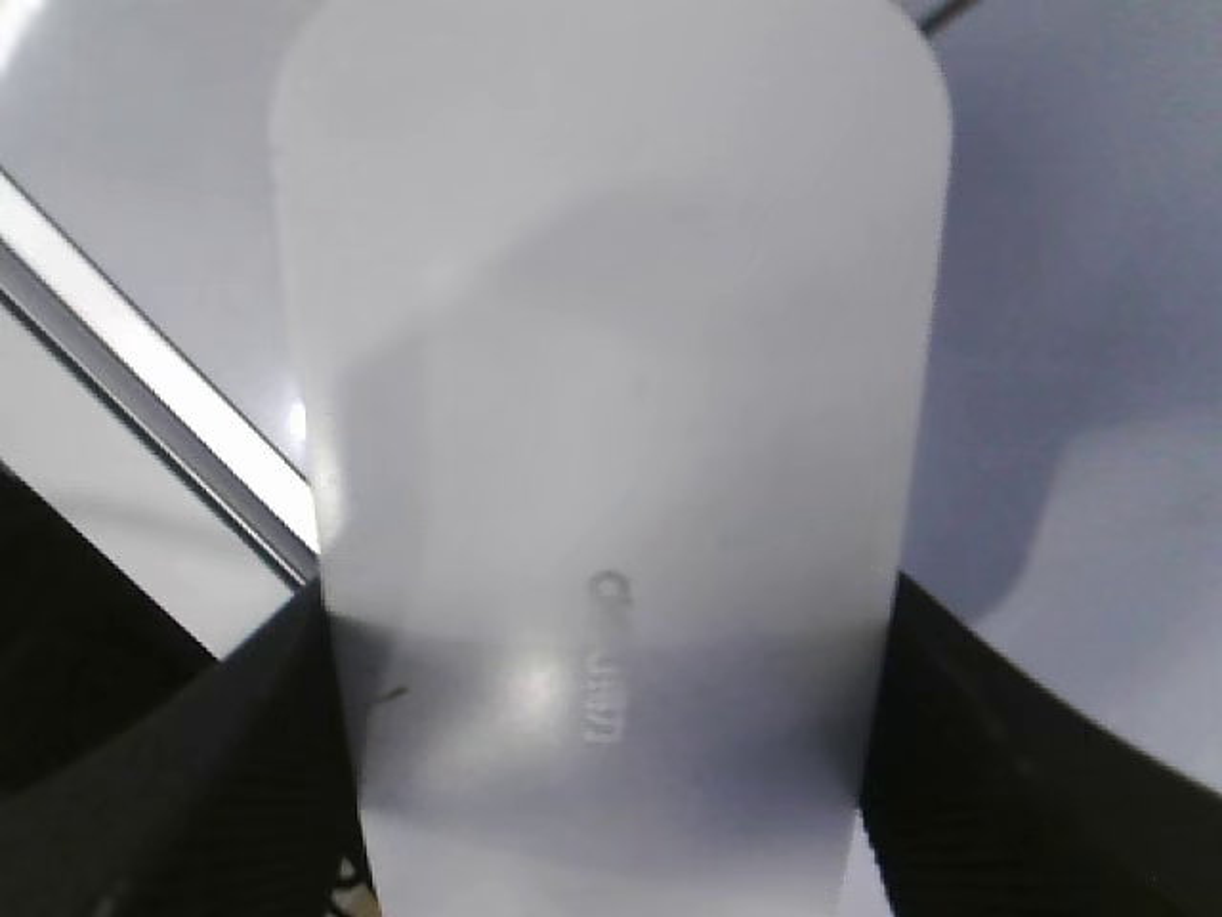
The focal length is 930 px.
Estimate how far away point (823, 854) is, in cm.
10.9
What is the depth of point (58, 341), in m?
0.197
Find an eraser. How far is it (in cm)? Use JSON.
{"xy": [611, 383], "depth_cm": 8.8}
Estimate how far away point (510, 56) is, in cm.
7.9
